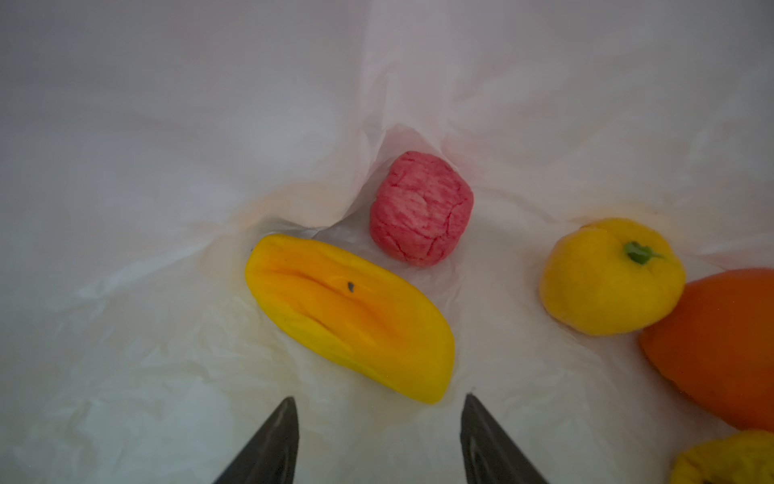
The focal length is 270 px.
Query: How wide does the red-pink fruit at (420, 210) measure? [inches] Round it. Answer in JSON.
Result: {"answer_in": 2}
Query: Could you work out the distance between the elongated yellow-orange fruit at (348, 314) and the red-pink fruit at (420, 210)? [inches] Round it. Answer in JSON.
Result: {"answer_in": 3}
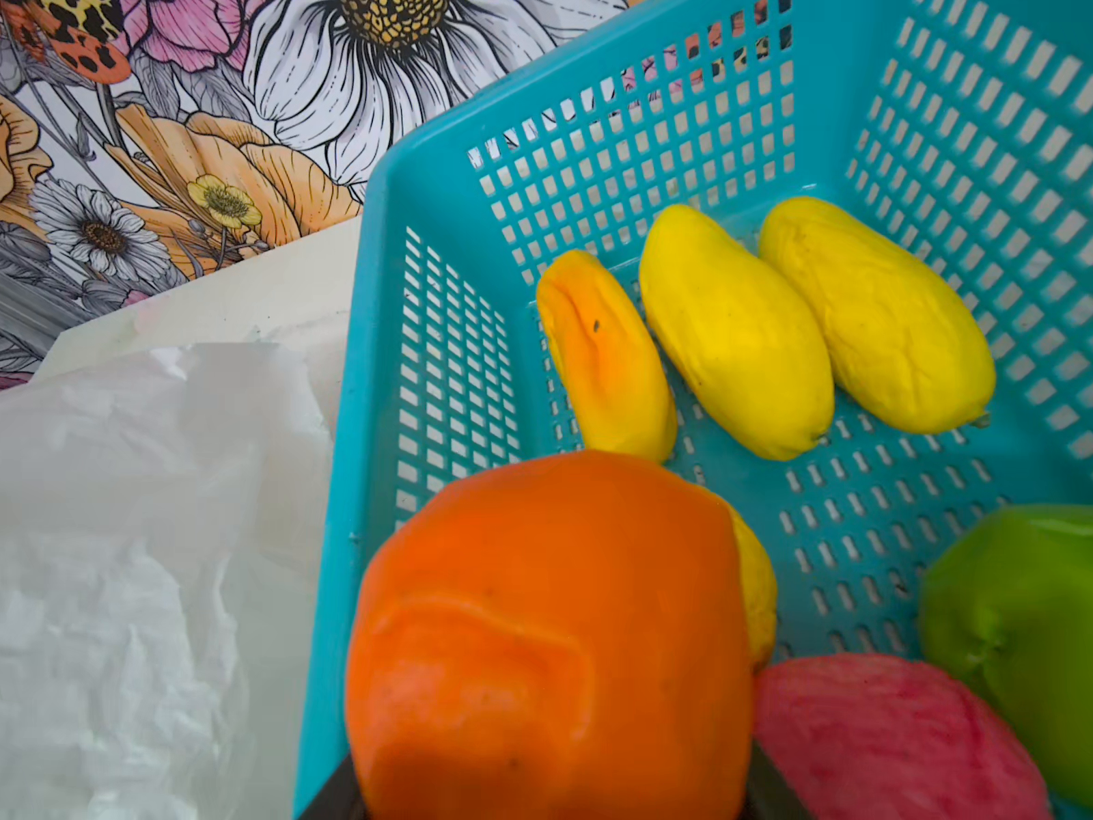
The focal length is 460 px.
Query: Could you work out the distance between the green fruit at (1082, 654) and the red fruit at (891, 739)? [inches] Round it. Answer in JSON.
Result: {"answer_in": 2}
